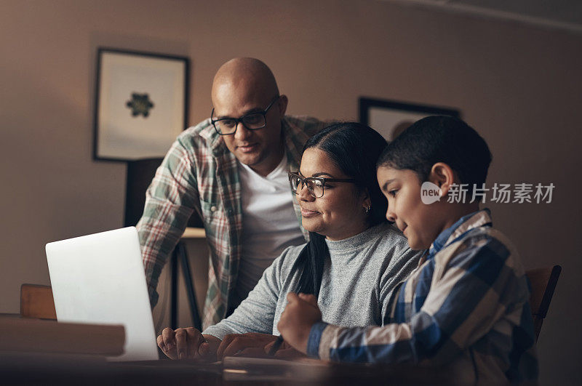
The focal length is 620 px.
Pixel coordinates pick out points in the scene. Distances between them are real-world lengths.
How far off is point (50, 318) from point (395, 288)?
91cm

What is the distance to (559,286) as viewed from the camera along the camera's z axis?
4168 millimetres

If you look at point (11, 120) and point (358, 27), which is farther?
point (358, 27)

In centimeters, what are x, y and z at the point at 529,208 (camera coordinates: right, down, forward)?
(159, 10, 415)

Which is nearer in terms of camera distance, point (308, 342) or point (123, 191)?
point (308, 342)

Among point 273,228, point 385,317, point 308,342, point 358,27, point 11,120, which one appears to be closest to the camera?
point 308,342

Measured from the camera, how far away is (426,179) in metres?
0.94

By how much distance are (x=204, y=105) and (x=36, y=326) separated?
2.75 meters

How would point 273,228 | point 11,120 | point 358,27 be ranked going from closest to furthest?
point 273,228 < point 11,120 < point 358,27

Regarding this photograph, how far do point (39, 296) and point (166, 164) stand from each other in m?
0.56

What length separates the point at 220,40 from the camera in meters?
3.41

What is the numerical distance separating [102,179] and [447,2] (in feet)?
7.73

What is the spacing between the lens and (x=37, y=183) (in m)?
3.06

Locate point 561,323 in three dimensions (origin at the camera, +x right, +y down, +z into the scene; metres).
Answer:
(1.79, 0.86, 4.11)

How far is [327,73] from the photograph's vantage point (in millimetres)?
3631

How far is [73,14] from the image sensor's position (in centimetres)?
315

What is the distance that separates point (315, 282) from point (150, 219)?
731 millimetres

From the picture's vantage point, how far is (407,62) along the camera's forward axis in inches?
152

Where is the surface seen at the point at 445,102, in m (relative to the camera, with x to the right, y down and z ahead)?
(0.98, -0.57, 3.94)

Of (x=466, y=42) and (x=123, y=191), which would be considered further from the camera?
(x=466, y=42)

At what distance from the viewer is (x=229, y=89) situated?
1808 mm

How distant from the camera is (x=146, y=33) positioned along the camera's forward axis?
3.27 metres

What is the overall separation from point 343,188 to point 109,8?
7.65ft
